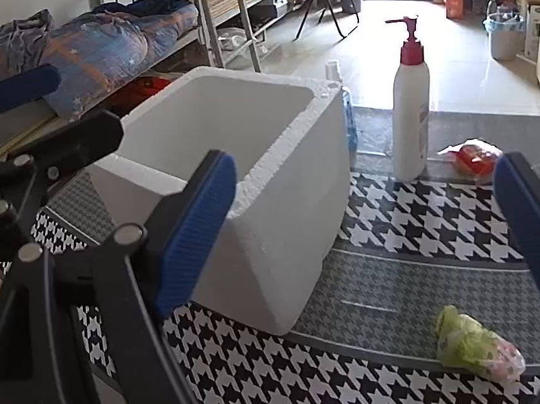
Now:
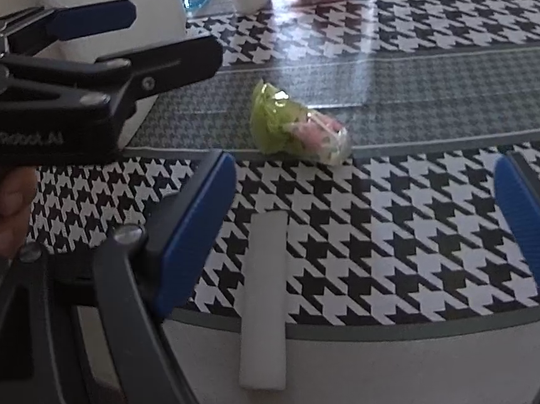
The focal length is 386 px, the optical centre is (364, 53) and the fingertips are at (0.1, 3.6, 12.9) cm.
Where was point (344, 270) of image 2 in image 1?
out of view
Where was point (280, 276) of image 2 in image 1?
out of view
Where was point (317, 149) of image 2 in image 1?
[502, 378]
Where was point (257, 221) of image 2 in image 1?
out of view
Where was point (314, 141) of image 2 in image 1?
[502, 373]
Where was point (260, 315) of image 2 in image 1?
out of view
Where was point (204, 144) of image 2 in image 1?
[381, 346]
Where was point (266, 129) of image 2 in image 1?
[459, 358]
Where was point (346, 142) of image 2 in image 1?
[522, 369]
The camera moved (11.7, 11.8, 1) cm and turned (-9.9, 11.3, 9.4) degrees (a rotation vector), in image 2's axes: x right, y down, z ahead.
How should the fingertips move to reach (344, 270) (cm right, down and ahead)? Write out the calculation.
Match in image 1: out of view, so can't triangulate
Depth by eye ~ 17.9 cm
Right of the camera ~ -1.1 cm
Down from the camera ~ 11.4 cm
Offset = (right, down, depth) - fingertips = (-1.1, 11.4, 17.9) - (0.1, 3.6, 12.9) = (-1.2, 7.8, 5.0) cm
Between the fingers? no
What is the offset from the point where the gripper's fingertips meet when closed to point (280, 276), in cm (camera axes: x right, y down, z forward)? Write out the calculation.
Match in image 1: out of view, so can't triangulate
Depth by eye ~ 17.1 cm
Right of the camera ~ -4.3 cm
Down from the camera ~ 11.4 cm
Offset = (right, down, depth) - fingertips = (-4.3, 11.4, 17.1) - (0.1, 3.6, 12.9) = (-4.4, 7.8, 4.2) cm
Between the fingers? no
